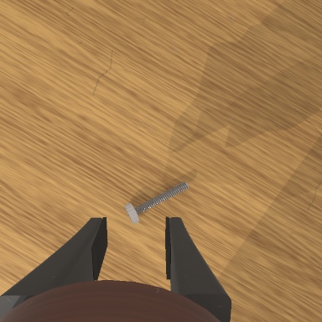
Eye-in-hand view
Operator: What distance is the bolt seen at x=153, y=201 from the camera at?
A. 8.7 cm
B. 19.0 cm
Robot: B
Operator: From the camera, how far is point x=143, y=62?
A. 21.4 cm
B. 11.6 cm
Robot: A
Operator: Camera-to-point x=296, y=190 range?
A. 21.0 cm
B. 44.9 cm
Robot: A
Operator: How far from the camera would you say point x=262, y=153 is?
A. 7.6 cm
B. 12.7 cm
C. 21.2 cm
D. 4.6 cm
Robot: C
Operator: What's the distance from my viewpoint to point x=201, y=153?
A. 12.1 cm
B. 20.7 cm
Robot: B
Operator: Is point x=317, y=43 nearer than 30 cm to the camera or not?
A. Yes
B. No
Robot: A
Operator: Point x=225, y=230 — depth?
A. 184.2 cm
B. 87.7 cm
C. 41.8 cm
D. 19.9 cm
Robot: D
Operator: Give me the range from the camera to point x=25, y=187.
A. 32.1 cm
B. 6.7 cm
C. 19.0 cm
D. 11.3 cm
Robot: C
